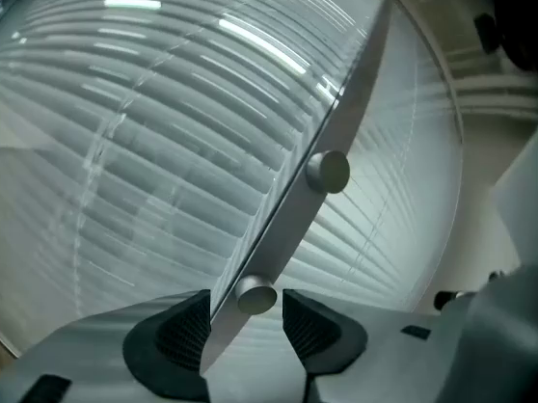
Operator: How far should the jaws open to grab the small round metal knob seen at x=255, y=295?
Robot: It measures about 2.6 cm.
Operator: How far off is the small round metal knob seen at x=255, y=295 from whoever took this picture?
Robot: About 9.4 cm from the camera.
